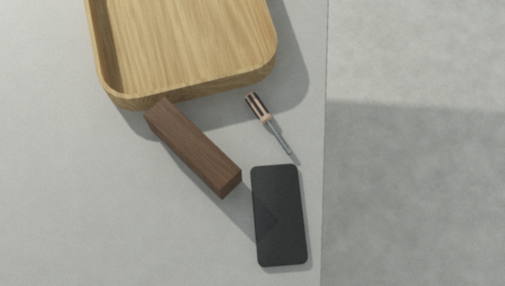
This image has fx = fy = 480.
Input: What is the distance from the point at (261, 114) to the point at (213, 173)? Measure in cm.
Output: 13 cm
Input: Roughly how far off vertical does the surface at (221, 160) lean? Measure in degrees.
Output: 90 deg
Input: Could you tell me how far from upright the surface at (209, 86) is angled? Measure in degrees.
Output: 0 deg
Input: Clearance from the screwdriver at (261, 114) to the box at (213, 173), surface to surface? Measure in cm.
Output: 8 cm
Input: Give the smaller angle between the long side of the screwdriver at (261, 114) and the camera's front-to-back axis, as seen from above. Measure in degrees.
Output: 33 deg
